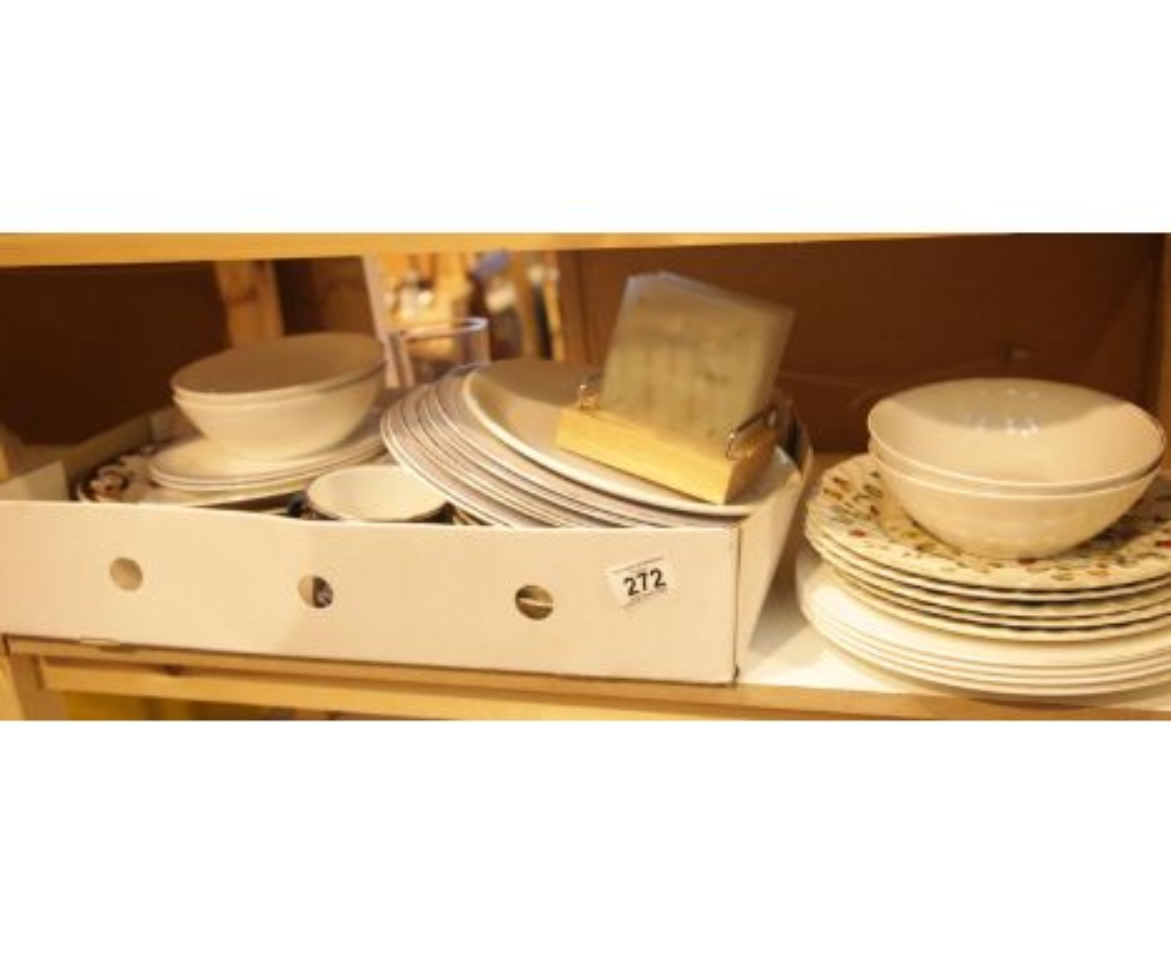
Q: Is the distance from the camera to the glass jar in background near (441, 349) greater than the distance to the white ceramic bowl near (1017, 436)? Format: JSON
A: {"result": true}
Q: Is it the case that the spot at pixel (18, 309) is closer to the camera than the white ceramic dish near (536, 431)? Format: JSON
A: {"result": false}
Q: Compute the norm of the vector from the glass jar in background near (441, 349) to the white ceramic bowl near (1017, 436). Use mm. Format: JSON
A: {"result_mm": 489}
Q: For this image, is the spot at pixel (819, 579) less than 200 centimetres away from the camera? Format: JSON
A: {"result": true}
